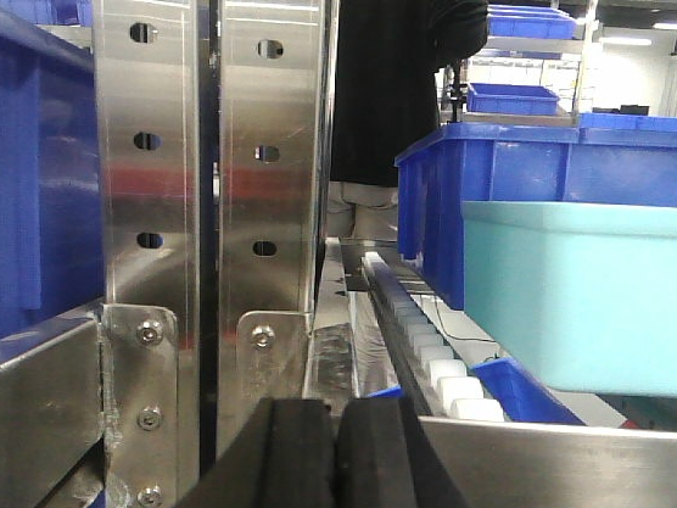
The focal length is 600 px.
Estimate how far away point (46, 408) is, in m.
0.283
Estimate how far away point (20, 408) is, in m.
0.258
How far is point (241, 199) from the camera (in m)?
0.300
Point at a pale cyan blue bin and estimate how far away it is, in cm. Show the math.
Location: (599, 295)
Endpoints: (593, 391), (596, 204)
Size in the image = sqrt((596 - 593)**2 + (391 - 204)**2) = 187 px
Physical size ~ 10.9 cm
Distance = focal length * physical size / size in the image = 600 * 10.9 / 187 = 35.0 cm
